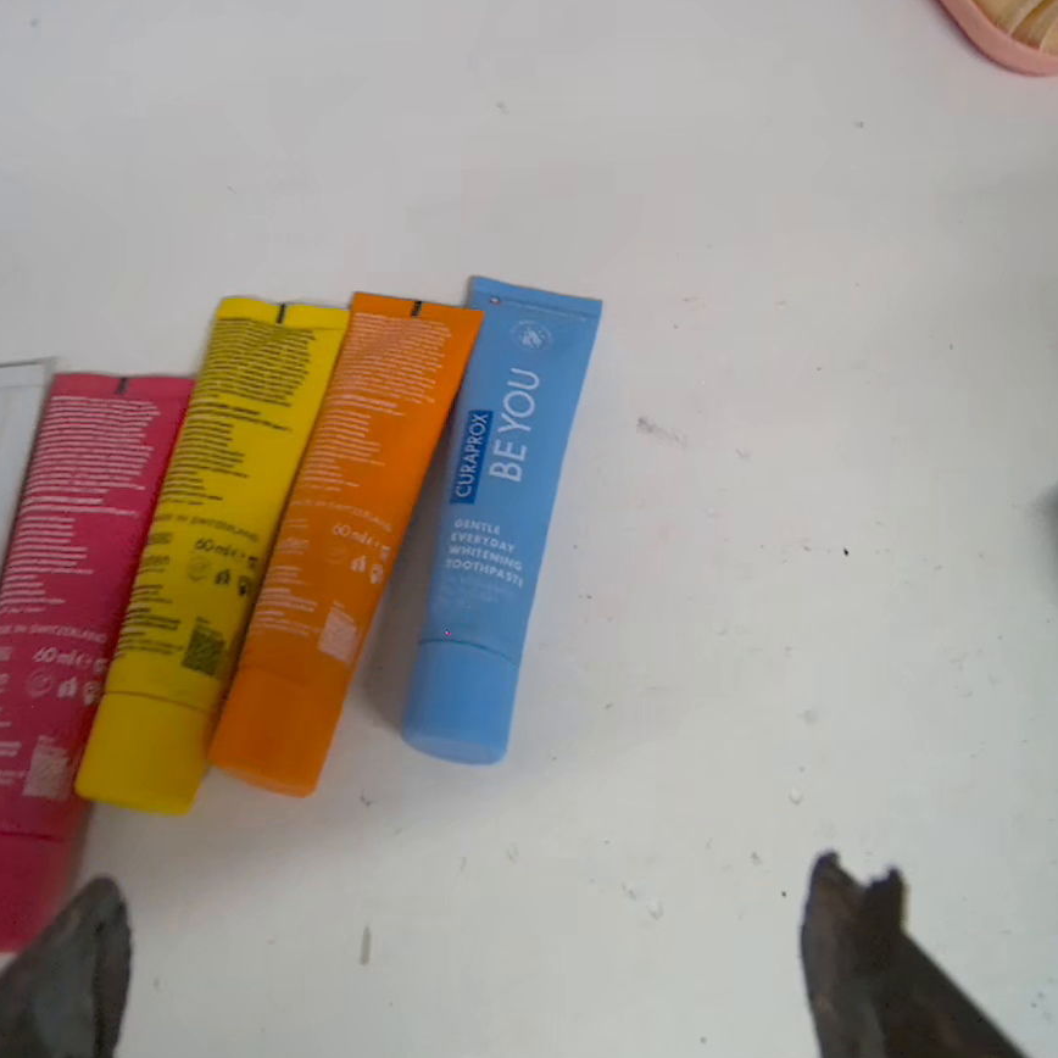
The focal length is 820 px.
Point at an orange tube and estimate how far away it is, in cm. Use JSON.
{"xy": [407, 343], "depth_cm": 26.7}
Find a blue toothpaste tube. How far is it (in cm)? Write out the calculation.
Position in the image: (521, 388)
Opposite edges: (442, 757), (537, 290)
Span in pixels = sqrt((537 - 442)^2 + (757 - 290)^2) = 477 px
Physical span: about 14.9 cm
Depth = focal length * physical span / span in pixels = 820 * 14.9 / 477 = 25.6 cm
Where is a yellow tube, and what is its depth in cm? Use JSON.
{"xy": [269, 357], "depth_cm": 26.4}
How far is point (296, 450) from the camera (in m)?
0.250
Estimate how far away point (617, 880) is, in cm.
21.9
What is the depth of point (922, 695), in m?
0.243
